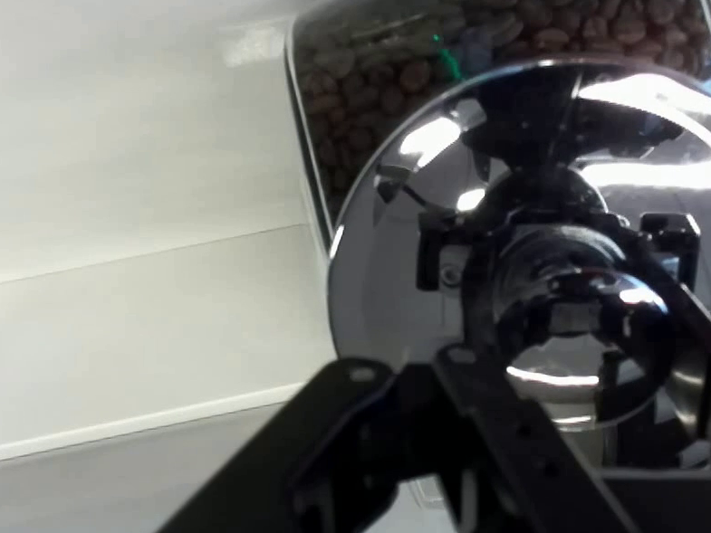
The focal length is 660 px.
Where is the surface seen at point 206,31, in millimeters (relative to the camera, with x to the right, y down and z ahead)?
(-58, -94, 276)

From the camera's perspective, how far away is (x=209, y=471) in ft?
1.226

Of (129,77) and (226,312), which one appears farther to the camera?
(226,312)

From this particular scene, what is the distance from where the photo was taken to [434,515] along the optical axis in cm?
33.8

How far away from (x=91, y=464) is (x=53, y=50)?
8.82 inches

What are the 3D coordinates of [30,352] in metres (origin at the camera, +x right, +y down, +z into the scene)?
(-0.180, 0.048, 0.403)

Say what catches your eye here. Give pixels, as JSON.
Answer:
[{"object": "glass jar", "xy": [479, 45]}]

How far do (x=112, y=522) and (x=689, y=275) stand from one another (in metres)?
0.326

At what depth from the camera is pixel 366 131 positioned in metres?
0.197

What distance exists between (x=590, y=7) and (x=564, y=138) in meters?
0.055

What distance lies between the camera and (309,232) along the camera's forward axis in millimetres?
402

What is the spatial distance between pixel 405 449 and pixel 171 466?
0.959 ft

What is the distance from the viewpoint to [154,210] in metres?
0.378

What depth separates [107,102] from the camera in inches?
12.02

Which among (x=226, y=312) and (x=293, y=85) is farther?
(x=226, y=312)

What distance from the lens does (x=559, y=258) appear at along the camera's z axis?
0.500 feet

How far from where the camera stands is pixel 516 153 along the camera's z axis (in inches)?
6.53

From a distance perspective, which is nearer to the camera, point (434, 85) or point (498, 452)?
point (498, 452)
